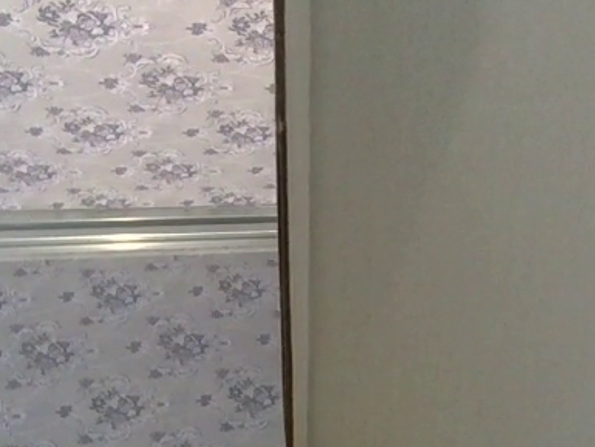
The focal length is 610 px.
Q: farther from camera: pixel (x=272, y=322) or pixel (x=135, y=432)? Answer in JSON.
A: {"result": "pixel (x=272, y=322)"}
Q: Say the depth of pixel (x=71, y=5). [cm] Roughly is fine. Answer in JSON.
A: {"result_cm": 41}
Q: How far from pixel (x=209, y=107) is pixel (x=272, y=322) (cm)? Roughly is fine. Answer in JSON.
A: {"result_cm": 24}
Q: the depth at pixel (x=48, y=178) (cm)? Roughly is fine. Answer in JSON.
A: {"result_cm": 57}
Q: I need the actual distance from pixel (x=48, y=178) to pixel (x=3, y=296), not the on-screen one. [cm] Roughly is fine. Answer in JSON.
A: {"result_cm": 13}
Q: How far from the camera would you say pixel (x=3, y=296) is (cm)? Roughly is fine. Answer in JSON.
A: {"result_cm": 59}
